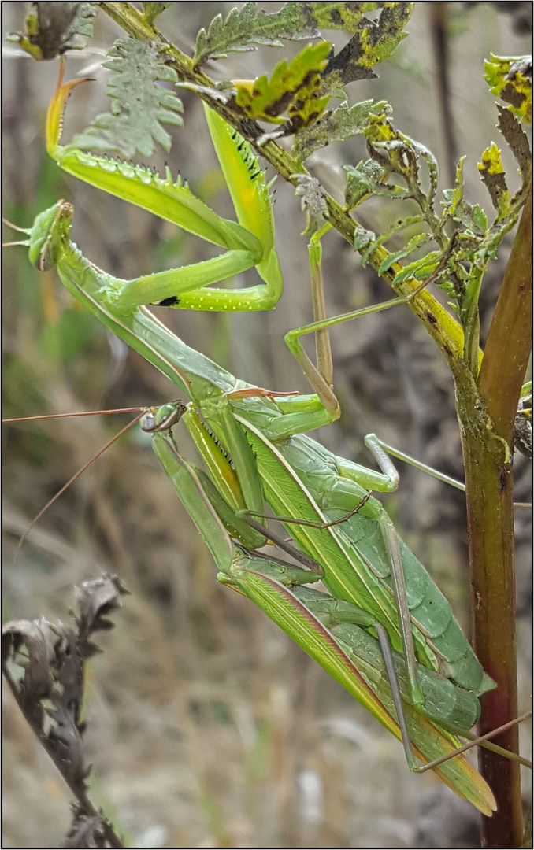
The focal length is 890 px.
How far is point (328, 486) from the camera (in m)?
0.140
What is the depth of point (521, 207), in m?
0.110
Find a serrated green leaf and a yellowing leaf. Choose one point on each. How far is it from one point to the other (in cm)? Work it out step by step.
Serrated green leaf: pixel (135, 103), depth ~ 9.6 cm
Yellowing leaf: pixel (287, 87), depth ~ 10.0 cm
Difference across the image ~ 1.7 cm
Depth difference = 10.0 - 9.6 = 0.4 cm
Total distance = sqrt(difference across the image**2 + depth difference**2) = sqrt(1.7**2 + 0.4**2) = 1.7 cm
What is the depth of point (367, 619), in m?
0.140
